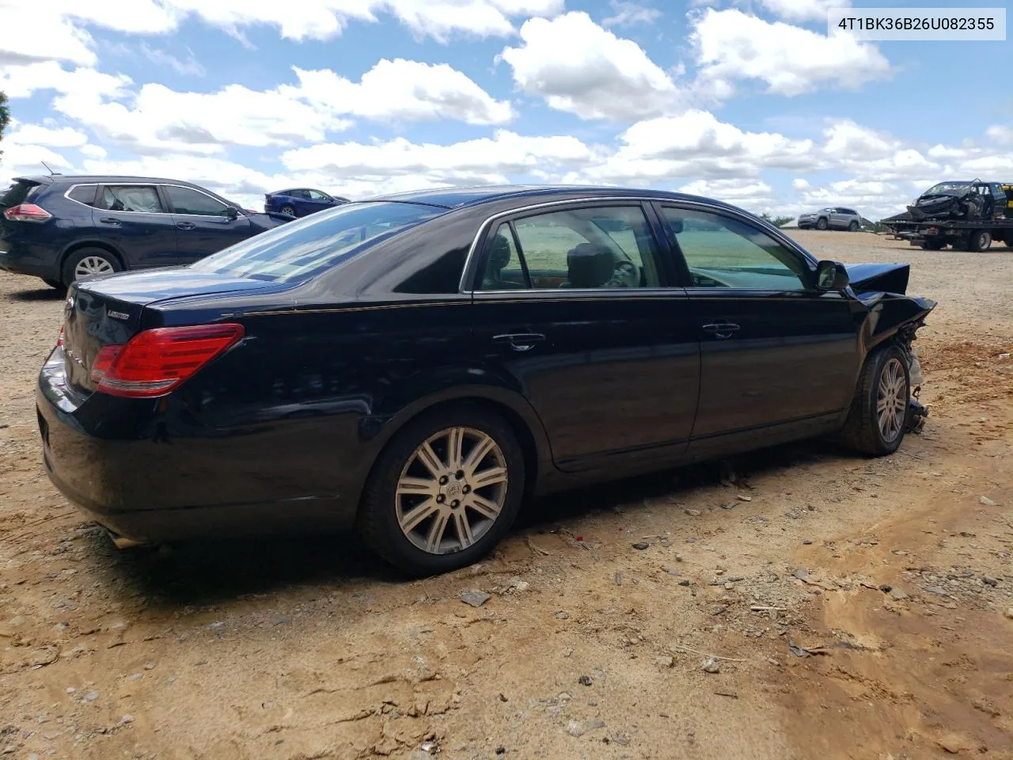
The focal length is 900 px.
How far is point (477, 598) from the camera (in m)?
3.441
